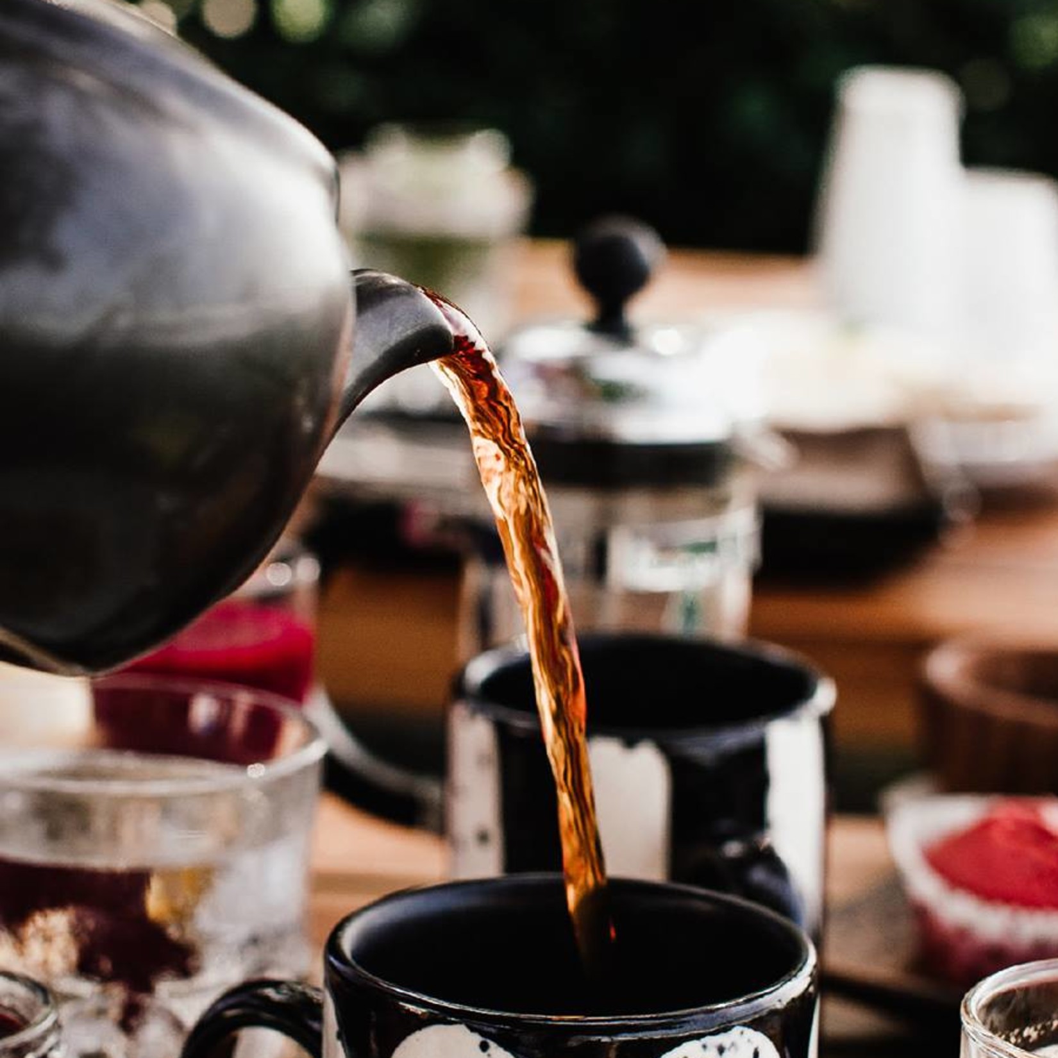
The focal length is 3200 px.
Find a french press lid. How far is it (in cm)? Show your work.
Position in the image: (626, 380)
Endpoints: (574, 242), (675, 483)
Size in the image = sqrt((675 - 574)^2 + (483 - 242)^2) = 261 px
Real size: about 8.2 cm
Distance = focal length * real size / size in the image = 3200 * 8.2 / 261 = 100.5 cm
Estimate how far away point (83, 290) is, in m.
0.532
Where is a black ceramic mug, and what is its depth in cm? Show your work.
Position in the image: (655, 767)
Endpoints: (449, 751), (823, 780)
Size in the image = sqrt((823 - 449)^2 + (780 - 751)^2) = 375 px
Real size: about 8.4 cm
Distance = focal length * real size / size in the image = 3200 * 8.4 / 375 = 71.7 cm
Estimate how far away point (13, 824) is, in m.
0.727
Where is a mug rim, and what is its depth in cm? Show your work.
Position in the image: (569, 1020)
Endpoints: (324, 952), (815, 973)
Size in the image = sqrt((815 - 324)^2 + (973 - 952)^2) = 491 px
Real size: about 9.1 cm
Distance = focal length * real size / size in the image = 3200 * 9.1 / 491 = 59.3 cm
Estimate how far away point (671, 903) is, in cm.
64.6
